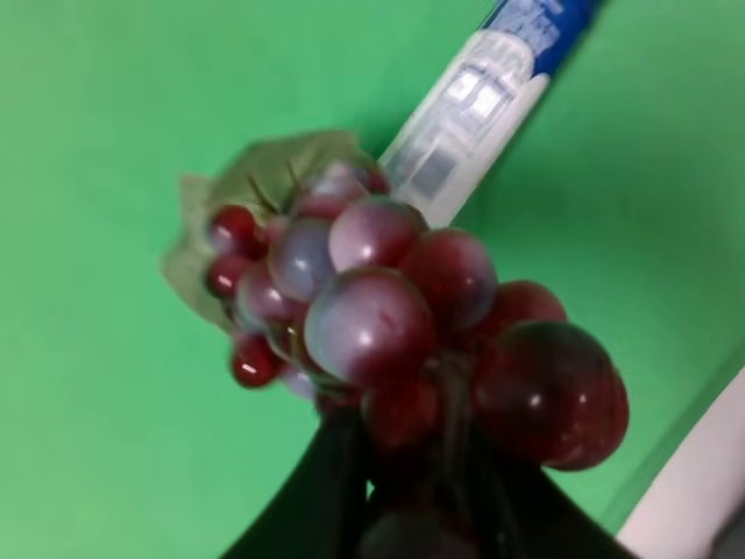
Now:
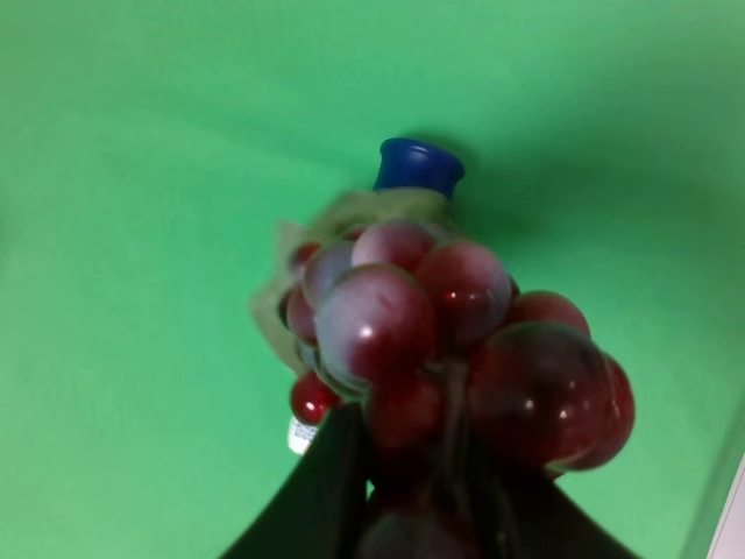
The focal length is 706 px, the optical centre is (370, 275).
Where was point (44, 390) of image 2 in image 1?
[124, 65]
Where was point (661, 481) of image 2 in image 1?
[679, 355]
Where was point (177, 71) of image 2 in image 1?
out of view
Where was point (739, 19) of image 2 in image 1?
out of view
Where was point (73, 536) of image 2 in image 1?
[113, 219]
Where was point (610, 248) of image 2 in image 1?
[714, 125]
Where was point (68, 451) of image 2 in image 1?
[131, 134]
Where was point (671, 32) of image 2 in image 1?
out of view
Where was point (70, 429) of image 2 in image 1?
[140, 113]
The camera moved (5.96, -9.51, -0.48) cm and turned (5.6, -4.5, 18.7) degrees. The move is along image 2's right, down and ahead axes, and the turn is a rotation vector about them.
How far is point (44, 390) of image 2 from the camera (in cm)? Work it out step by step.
In image 1: (124, 65)
Lens distortion: small
Without the rotation = (124, 65) rotated by (-5.6, 4.5, -18.7) degrees = (147, 218)
Shift in y = 218 - 390 = -172 px
Pixels from centre = 218 - 275 = -57 px
Depth = (focal length * move down - pixels from centre * move ahead) / shift = (706 * (-9.51) - (-57) * (-0.48)) / (-172) = (-6714.06 - 27.36) / (-172) = -6741.42 / (-172) = 39.2 cm
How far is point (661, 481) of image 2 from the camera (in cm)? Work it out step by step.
In image 1: (679, 355)
Lens distortion: small
Without the rotation = (679, 355) rotated by (-5.6, 4.5, -18.7) degrees = (771, 311)
Shift in y = 311 - 481 = -170 px
Pixels from centre = 311 - 275 = 36 px
Depth = (focal length * move down - pixels from centre * move ahead) / shift = (706 * (-9.51) - 36 * (-0.48)) / (-170) = (-6714.06 - (-17.28)) / (-170) = -6696.78 / (-170) = 39.4 cm
